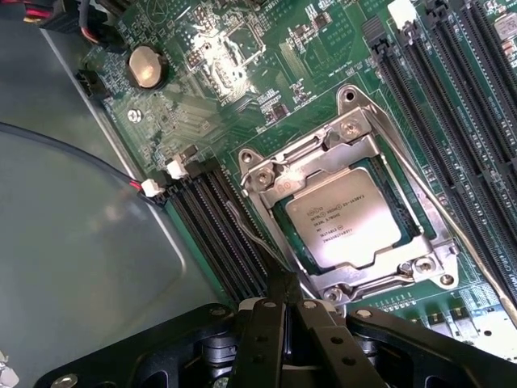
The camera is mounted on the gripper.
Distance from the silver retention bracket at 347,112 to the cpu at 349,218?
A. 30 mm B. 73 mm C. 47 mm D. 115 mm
C
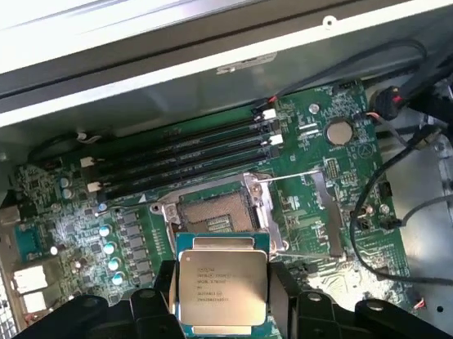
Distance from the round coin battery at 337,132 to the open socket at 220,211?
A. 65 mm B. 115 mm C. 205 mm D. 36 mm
B
